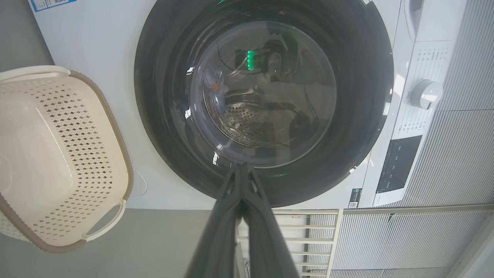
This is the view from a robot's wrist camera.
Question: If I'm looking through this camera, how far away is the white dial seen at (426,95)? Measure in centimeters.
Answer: The white dial seen at (426,95) sits 33.4 centimeters from the camera.

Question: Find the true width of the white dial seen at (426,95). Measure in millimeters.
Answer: The width of the white dial seen at (426,95) is 52 millimeters.

